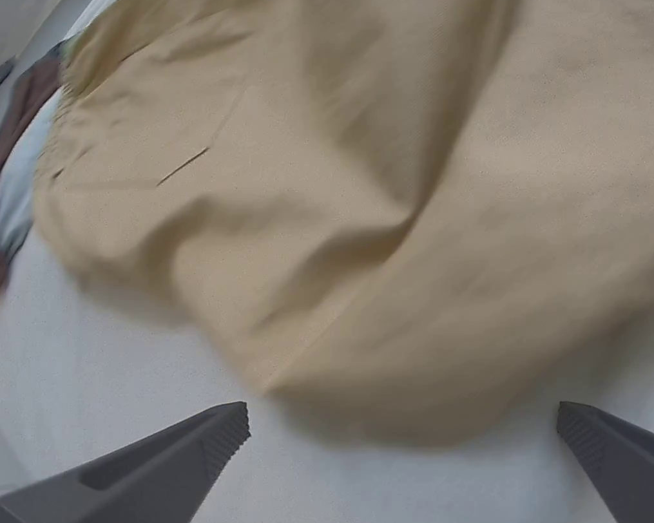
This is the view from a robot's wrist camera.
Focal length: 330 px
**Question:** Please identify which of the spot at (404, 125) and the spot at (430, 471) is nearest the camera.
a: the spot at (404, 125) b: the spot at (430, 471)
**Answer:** b

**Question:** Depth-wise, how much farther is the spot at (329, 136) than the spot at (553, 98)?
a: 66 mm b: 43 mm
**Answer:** b

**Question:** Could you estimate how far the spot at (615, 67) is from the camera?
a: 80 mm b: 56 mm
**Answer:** a

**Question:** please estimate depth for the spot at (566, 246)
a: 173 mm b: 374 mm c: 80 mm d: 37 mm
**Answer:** c

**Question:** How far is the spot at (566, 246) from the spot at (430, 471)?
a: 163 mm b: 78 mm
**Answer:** b

